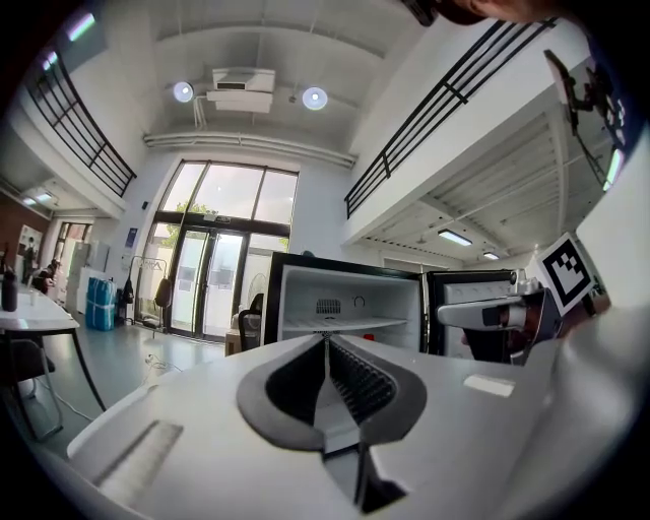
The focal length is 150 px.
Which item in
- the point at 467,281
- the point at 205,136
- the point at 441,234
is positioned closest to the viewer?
the point at 467,281

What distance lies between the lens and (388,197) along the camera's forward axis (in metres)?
1.975

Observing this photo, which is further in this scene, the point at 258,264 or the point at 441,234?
the point at 258,264

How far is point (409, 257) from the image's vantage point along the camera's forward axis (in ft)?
13.244

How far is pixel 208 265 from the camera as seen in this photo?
2.809m

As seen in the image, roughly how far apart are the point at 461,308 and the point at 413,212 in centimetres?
270.3

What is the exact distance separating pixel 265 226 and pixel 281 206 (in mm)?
655

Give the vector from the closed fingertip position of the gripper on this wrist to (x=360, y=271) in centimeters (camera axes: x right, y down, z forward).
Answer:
(6.8, -2.9, 21.6)

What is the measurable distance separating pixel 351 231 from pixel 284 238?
1.505 meters

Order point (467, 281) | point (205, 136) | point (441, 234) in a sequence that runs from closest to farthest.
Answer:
point (467, 281) → point (441, 234) → point (205, 136)

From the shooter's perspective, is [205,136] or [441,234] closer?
[441,234]

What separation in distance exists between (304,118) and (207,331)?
5.333 meters

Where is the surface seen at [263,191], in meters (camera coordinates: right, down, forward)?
(-1.514, -1.712, 3.463)

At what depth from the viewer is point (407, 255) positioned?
4028 millimetres

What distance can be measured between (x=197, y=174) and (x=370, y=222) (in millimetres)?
4417

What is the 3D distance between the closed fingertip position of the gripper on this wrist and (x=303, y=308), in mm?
375

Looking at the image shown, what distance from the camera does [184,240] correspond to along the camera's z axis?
8.894ft

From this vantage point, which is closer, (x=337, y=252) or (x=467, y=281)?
(x=467, y=281)

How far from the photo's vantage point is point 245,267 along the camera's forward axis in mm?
3047

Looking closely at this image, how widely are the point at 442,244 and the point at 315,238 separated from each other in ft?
10.799

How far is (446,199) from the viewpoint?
1864 millimetres

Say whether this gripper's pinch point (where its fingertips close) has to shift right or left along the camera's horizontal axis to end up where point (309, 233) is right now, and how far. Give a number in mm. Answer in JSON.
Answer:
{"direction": "left", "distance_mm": 344}

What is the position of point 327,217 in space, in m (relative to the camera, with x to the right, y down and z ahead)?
(0.064, -0.989, 3.475)

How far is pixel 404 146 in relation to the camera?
5.797ft

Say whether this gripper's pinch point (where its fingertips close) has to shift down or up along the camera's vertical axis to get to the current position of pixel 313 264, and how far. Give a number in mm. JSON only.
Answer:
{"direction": "up", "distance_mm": 46}

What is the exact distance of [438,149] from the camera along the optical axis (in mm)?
1149

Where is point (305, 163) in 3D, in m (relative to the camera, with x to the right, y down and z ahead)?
(-0.515, -2.574, 3.630)
